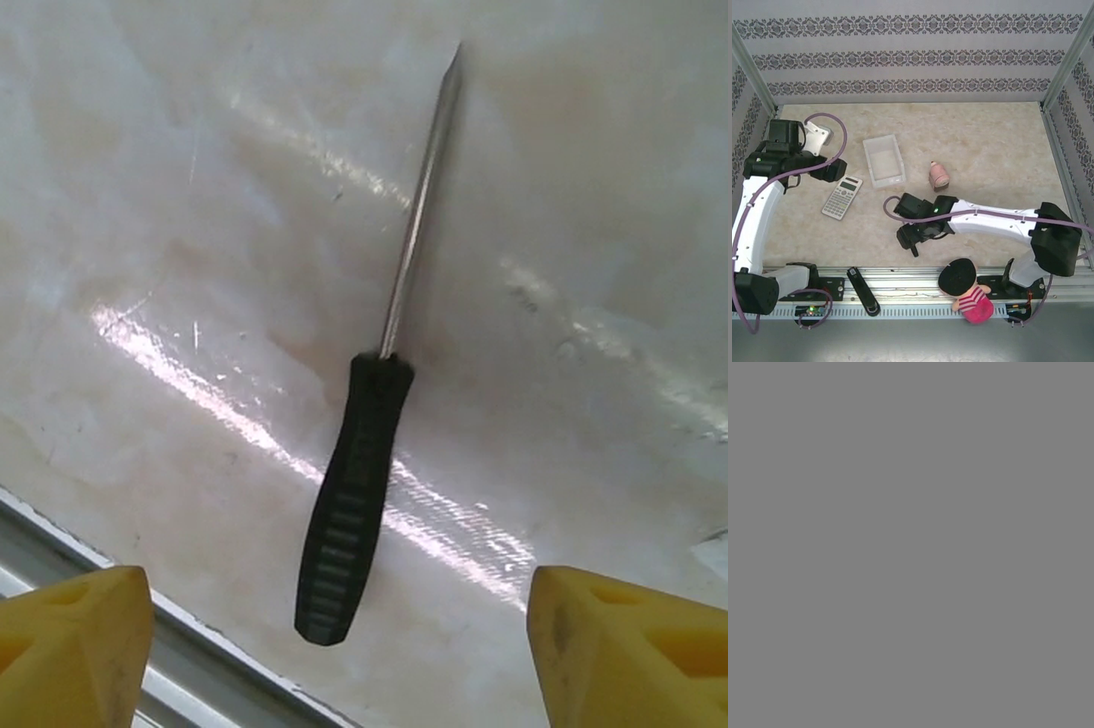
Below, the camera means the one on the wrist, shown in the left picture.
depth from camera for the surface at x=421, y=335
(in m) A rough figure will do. 0.15 meters.
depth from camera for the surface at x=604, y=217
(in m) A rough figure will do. 0.14 meters.
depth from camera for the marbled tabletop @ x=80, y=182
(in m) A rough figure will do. 0.15 meters.
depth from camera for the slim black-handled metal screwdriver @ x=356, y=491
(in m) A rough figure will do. 0.15 meters.
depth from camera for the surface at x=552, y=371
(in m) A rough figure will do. 0.15 meters.
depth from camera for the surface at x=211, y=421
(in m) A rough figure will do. 0.16 meters.
